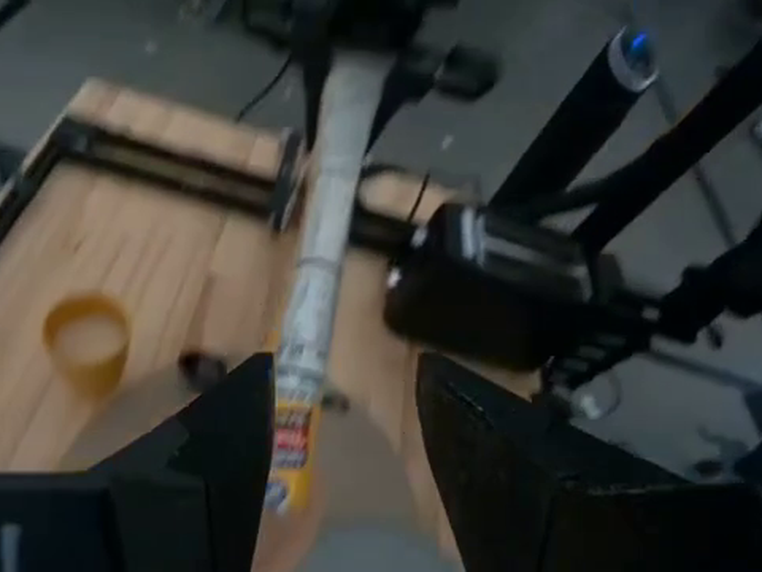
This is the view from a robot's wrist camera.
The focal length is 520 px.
**gripper aperture needed for the orange cup near <86, 326> in cm?**
around 7.4 cm

**What depth does the camera see the orange cup near <86, 326> at in cm?**
around 50.6 cm

